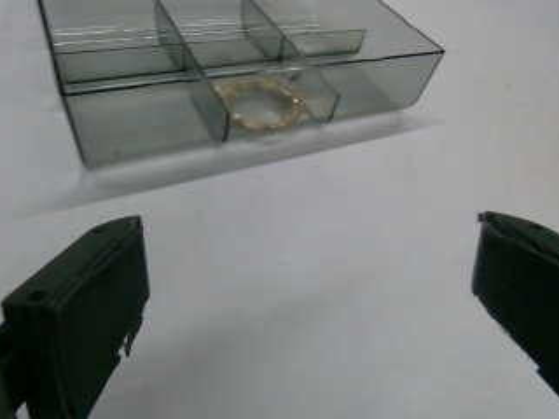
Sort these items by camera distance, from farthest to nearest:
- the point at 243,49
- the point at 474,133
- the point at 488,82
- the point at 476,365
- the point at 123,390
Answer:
the point at 488,82 → the point at 474,133 → the point at 243,49 → the point at 476,365 → the point at 123,390

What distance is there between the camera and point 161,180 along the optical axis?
6.62 inches

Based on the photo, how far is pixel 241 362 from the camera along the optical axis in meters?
0.125

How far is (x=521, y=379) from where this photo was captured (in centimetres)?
13.8

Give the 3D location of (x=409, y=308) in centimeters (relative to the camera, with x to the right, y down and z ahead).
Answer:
(5.1, 3.9, 14.9)

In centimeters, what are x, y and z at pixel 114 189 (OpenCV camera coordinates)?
(-7.1, -0.9, 16.1)

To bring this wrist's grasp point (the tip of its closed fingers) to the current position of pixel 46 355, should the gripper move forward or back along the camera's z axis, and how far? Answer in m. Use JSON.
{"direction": "back", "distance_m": 0.057}

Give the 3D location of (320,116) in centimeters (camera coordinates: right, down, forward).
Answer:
(2.1, -4.8, 19.4)

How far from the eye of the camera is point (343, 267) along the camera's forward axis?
0.156 meters

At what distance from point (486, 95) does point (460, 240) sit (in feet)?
0.484

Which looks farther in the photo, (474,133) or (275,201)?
(474,133)

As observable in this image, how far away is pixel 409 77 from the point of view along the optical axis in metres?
0.201

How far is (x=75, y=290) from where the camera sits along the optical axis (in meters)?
0.061

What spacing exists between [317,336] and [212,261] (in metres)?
0.048

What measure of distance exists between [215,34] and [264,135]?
0.338ft

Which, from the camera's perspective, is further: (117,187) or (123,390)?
(117,187)

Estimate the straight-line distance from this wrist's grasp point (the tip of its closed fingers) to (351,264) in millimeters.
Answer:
51

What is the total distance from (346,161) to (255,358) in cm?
11.2

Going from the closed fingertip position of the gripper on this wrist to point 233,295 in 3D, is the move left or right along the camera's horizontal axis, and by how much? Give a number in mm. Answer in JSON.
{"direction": "left", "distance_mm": 24}

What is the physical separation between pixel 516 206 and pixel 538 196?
21mm

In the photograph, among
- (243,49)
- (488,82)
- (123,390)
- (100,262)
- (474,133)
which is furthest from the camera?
(488,82)

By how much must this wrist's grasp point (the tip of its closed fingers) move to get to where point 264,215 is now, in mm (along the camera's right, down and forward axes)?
(-14, -5, 52)

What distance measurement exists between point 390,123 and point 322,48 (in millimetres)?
63

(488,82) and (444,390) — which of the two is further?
(488,82)

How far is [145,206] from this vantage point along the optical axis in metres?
0.158

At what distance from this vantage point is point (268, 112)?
17.8cm

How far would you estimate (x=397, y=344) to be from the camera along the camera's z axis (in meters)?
0.139
